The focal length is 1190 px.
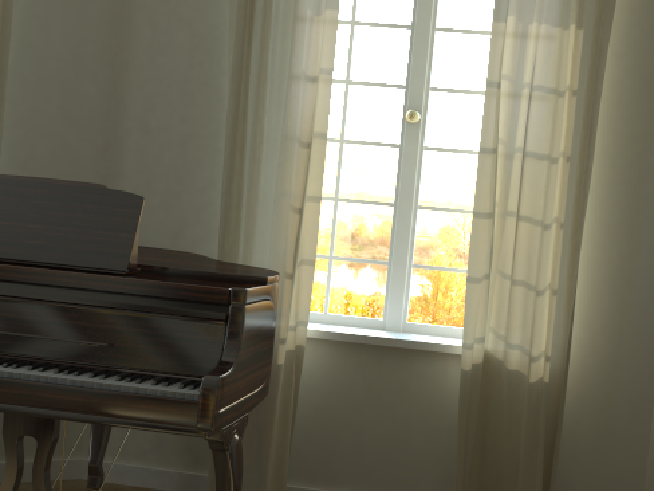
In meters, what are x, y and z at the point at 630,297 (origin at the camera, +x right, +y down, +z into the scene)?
(1.38, 0.23, 5.36)

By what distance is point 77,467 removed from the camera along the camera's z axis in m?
5.80

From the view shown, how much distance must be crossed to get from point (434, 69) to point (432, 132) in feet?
1.01

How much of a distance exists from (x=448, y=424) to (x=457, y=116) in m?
1.50

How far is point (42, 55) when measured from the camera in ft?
18.3

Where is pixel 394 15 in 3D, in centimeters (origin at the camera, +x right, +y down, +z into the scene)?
(33, -113, 586)

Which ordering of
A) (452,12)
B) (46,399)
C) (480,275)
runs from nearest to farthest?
(46,399) < (480,275) < (452,12)

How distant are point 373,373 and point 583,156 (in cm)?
139

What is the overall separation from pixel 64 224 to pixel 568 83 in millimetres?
2447

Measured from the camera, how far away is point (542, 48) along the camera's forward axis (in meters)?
5.26

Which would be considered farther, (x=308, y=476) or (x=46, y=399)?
(x=308, y=476)

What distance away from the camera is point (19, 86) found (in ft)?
18.1

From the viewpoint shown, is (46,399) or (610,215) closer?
(46,399)

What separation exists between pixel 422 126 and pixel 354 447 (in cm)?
159

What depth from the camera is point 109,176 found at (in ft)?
19.0

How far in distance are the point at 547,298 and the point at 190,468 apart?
1.90 meters

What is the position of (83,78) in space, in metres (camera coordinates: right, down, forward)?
(-1.15, -0.79, 5.69)

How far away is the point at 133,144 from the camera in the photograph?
5.77m

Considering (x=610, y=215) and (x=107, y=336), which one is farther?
(x=610, y=215)

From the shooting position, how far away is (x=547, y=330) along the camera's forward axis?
5236 mm

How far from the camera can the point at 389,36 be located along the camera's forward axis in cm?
586

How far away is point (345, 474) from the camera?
5.61 meters

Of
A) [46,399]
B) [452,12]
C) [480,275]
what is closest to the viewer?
[46,399]
